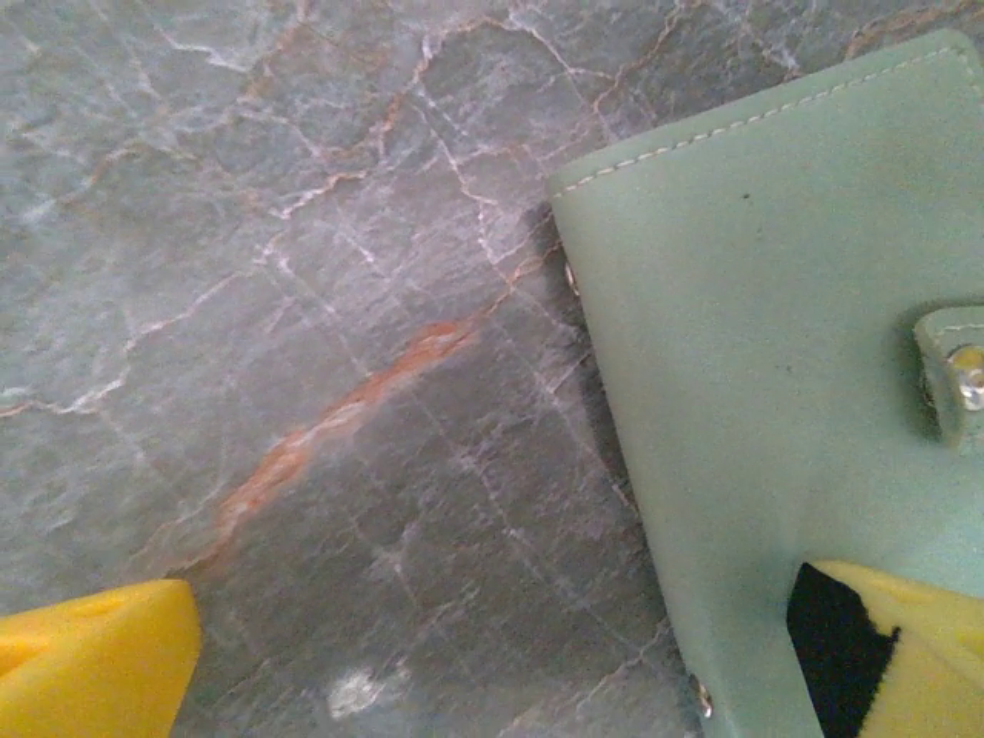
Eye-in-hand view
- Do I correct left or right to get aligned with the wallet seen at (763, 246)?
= right
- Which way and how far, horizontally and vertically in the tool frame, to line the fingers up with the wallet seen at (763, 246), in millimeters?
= 41 to the right, then 49 up
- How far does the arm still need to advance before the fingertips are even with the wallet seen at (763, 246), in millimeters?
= 22
